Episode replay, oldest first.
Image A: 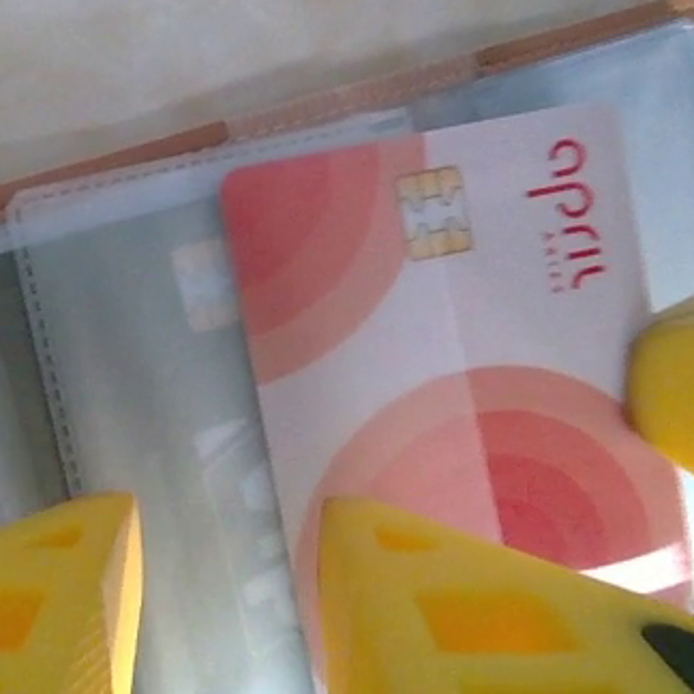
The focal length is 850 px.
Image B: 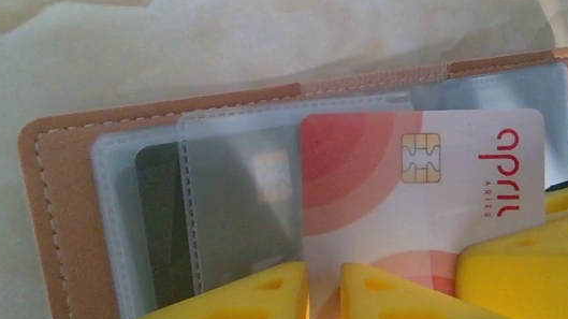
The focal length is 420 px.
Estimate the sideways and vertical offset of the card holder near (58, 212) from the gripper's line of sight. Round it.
left: 0.05 m, up: 0.02 m

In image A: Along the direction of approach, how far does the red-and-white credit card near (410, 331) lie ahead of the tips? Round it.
0.02 m

